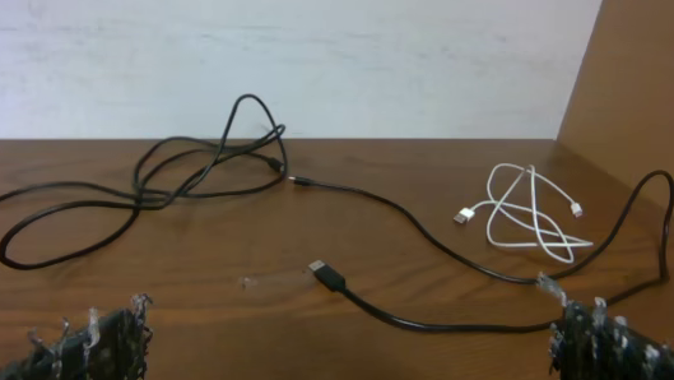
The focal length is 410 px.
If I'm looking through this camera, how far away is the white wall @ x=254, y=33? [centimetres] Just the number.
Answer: 54.3
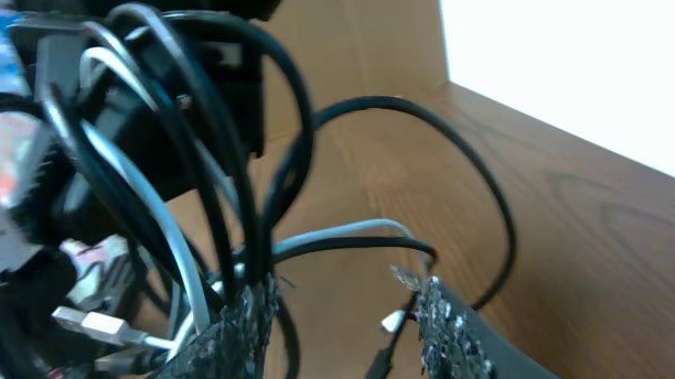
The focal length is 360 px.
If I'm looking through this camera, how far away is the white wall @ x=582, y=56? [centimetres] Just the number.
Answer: 51.2
